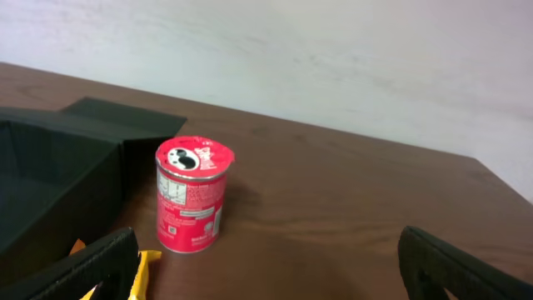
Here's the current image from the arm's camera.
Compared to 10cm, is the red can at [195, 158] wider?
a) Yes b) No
b
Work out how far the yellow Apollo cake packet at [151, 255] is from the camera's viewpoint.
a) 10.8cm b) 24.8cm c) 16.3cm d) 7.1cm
b
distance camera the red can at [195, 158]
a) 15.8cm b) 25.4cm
b
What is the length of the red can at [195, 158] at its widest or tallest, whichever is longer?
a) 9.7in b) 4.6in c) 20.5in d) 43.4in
b
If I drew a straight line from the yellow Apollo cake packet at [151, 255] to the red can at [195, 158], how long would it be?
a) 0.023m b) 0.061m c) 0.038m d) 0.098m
d
